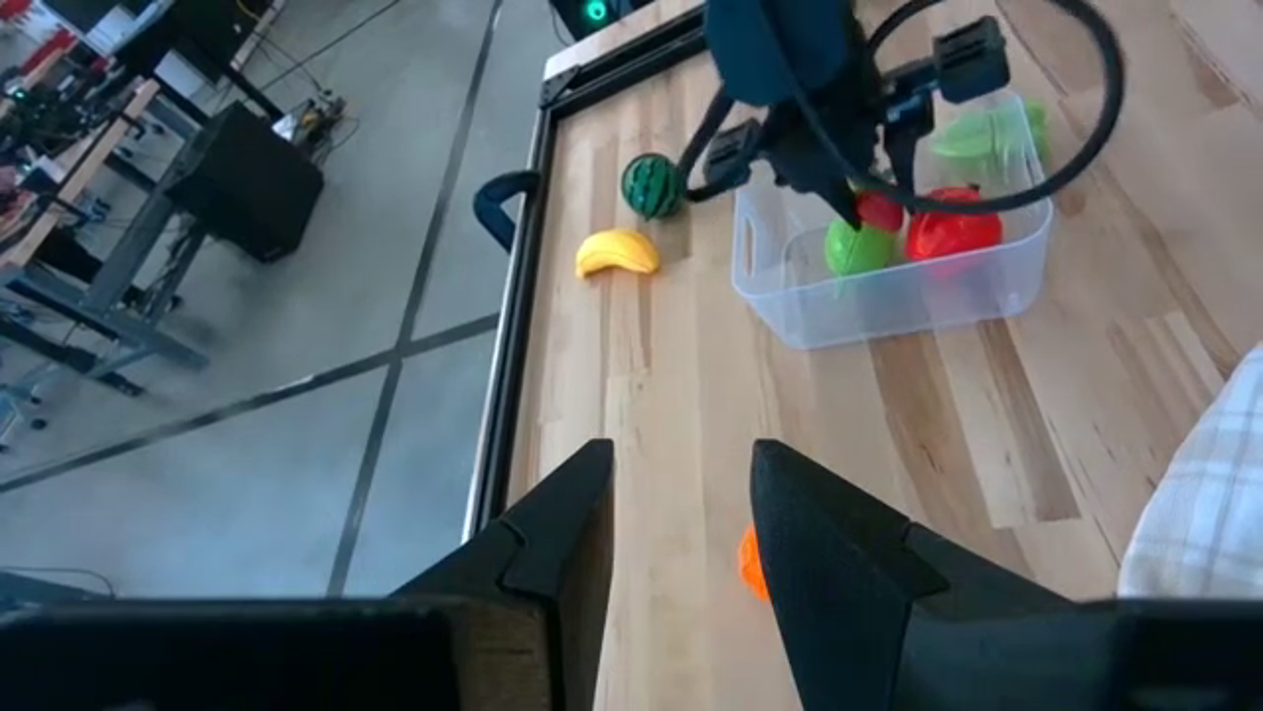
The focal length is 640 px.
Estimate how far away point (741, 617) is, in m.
0.413
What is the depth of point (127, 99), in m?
2.961
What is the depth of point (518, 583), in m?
0.060
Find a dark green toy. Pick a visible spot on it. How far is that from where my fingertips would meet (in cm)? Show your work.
Where the fingertips would meet: at (695, 472), depth ≈ 11.0 cm
Dark green toy: at (652, 174), depth ≈ 61.0 cm
Ahead = object depth - fingertip depth = 61.0 - 11.0 = 50.0 cm
Right of the fingertips ≈ 0.5 cm
Down from the fingertips ≈ -19.6 cm
Straight-line distance = √(ahead² + right² + down²) = √(50.0² + 0.5² + (-19.6)²) = 53.7 cm
